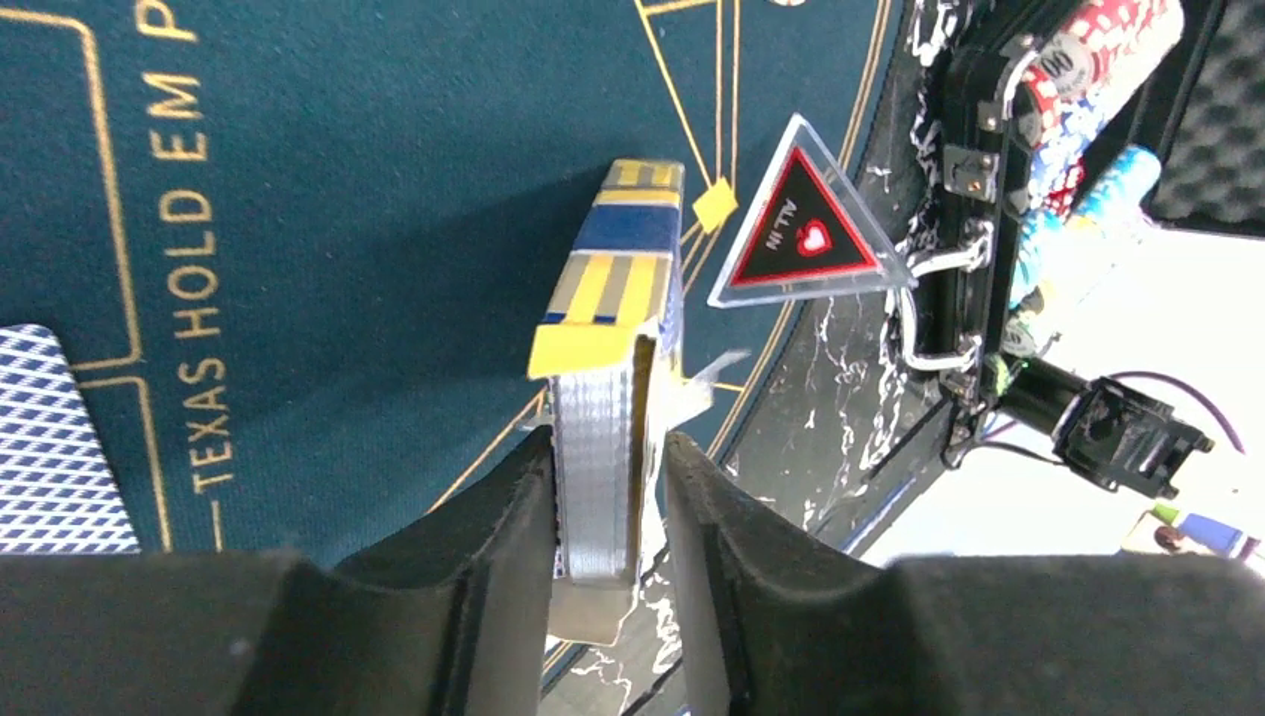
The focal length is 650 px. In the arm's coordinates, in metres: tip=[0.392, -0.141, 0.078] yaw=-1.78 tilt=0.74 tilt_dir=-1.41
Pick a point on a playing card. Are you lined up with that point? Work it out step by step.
Playing card: at (63, 515)
Spot straight below the gripper: (493, 344)
Error right in the image ≈ -0.100 m
Error up in the image ≈ 0.002 m
Image right, in the arm's axes = (cos(yaw), sin(yaw)) = (cos(-1.78), sin(-1.78)) = (-0.208, -0.978)
Image up, in the arm's axes = (-sin(yaw), cos(yaw)) = (0.978, -0.208)
Move = error right × image right + error up × image up = -0.100 × (-0.208, -0.978) + 0.002 × (0.978, -0.208) = (0.023, 0.097) m
New position = tip + move = (0.392, -0.141) + (0.023, 0.097) = (0.415, -0.044) m
Length of the move = √(0.023² + 0.097²) = 0.100 m
Lined up (within 0.02 m)? 0.100 ≥ 0.02, so no
